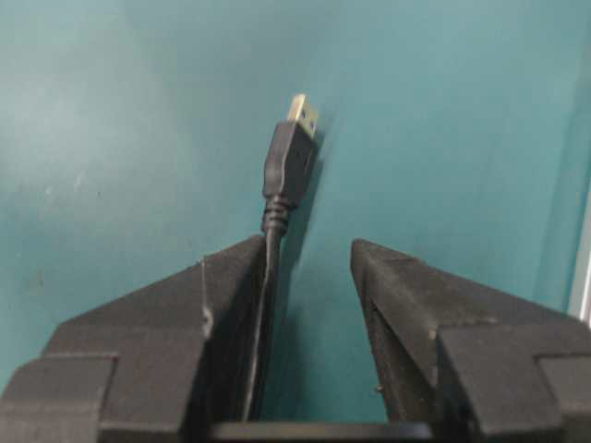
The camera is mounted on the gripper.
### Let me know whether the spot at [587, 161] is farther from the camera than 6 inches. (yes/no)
Yes.

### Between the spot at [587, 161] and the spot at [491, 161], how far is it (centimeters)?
Approximately 4 centimeters.

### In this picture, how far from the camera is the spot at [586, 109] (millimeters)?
Approximately 232 millimeters.

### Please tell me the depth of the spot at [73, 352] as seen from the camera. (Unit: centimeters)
Approximately 7 centimeters.

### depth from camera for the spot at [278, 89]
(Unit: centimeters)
Approximately 22 centimeters.

